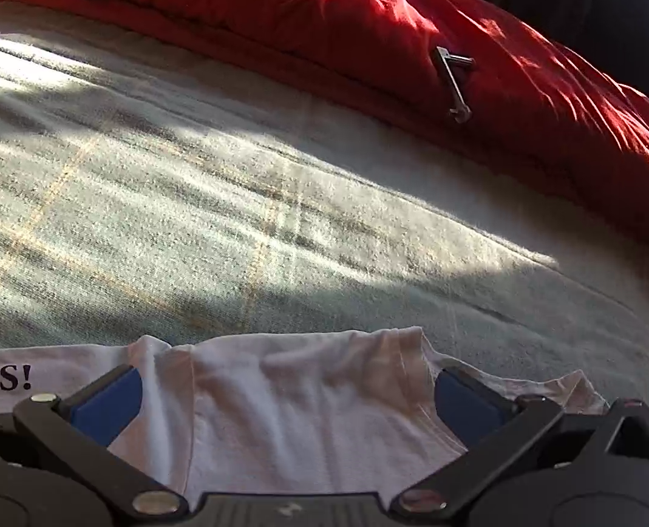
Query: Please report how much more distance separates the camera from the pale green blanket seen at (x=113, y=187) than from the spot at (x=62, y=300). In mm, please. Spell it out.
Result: seventy millimetres
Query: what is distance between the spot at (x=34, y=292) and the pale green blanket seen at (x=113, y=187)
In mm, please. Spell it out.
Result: one hundred six millimetres
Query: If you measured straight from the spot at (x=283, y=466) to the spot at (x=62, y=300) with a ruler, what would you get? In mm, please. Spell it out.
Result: one hundred sixty millimetres
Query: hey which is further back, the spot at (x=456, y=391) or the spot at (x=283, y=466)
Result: the spot at (x=283, y=466)
